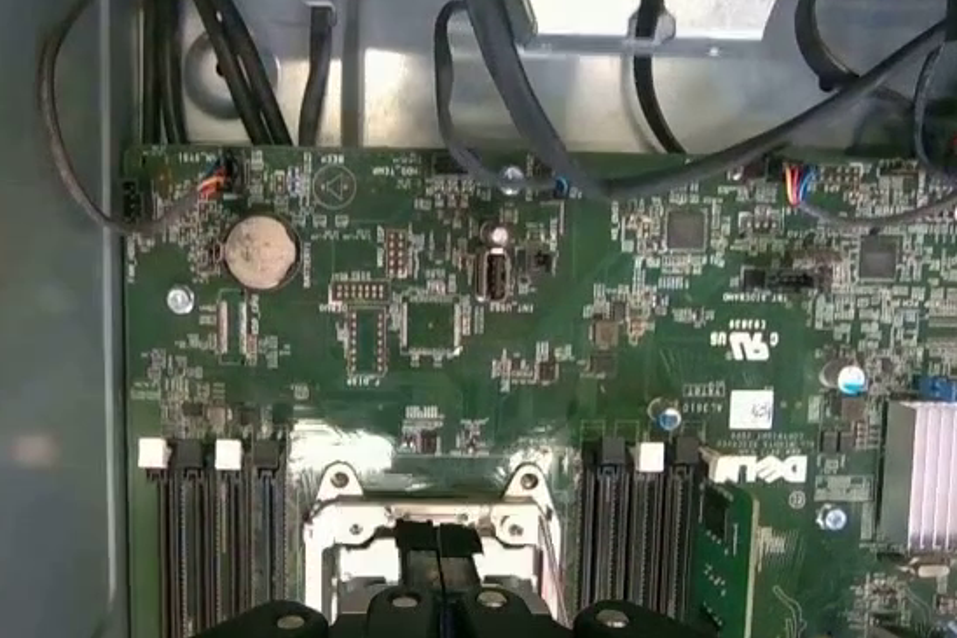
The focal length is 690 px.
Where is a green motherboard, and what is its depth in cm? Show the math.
Location: (411, 322)
Endpoints: (128, 398), (885, 417)
Apparent size = sqrt((885 - 128)**2 + (417 - 398)**2) = 757 px
Actual size ~ 22.8 cm
Depth = focal length * actual size / apparent size = 690 * 22.8 / 757 = 20.8 cm
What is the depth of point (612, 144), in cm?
21.2
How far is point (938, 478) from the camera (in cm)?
19.8
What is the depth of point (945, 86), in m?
0.21
